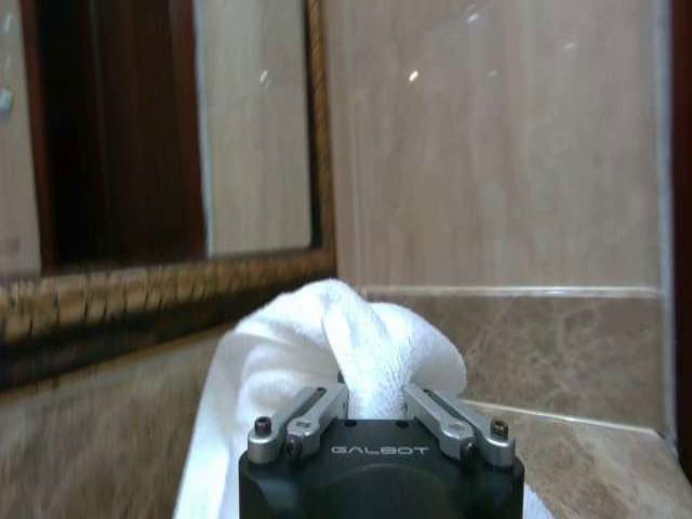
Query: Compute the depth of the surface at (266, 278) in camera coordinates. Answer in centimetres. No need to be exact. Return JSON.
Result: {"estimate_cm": 32}
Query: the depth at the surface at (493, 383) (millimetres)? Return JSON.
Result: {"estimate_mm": 411}
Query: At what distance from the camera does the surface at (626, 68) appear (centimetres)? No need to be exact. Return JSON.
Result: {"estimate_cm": 37}
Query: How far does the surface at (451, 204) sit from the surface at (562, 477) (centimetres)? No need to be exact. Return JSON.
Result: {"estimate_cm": 25}
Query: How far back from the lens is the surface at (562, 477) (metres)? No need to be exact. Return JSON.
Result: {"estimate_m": 0.29}
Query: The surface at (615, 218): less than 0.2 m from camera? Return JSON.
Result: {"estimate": false}
